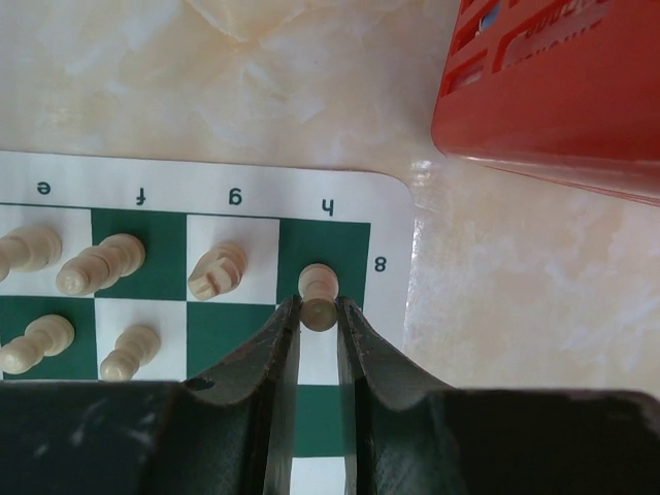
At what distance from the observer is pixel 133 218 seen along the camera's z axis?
160mm

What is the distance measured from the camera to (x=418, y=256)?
17.4 centimetres

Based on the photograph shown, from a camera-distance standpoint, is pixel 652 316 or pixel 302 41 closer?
pixel 302 41

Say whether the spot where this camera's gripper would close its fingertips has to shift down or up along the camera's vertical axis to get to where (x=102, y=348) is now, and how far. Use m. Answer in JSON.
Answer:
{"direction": "down", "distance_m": 0.021}

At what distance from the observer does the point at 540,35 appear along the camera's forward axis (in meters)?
0.078

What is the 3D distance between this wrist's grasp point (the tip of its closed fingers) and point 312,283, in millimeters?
10

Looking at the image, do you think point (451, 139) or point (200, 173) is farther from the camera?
point (200, 173)

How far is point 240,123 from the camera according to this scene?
15.7 cm

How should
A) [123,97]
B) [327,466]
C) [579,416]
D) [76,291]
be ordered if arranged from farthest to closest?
1. [327,466]
2. [123,97]
3. [76,291]
4. [579,416]

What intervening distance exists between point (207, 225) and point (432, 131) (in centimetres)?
9.5

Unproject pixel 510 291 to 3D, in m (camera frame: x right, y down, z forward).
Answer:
(0.082, 0.018, 0.182)

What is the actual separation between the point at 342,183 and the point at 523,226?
82mm

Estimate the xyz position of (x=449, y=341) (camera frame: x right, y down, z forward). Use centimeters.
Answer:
(5.4, 4.1, 18.4)

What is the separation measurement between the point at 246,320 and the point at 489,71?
128mm

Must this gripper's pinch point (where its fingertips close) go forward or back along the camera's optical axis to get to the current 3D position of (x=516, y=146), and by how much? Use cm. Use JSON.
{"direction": "back", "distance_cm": 6.5}

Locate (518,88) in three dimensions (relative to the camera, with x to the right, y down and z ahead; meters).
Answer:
(0.039, -0.034, 0.083)

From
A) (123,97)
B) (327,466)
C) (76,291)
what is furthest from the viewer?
(327,466)

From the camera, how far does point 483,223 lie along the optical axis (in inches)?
6.85

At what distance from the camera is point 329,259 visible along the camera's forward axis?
0.170 m

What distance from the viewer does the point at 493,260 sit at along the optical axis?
178 mm

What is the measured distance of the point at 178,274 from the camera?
0.543ft

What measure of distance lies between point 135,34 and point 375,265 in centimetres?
12.8

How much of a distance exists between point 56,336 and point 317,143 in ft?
0.417

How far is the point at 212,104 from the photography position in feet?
0.508

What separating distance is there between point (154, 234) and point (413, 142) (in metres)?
0.111

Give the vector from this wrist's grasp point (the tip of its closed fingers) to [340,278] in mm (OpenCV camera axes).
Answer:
(8, -8, 23)

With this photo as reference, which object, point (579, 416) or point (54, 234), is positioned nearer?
point (579, 416)
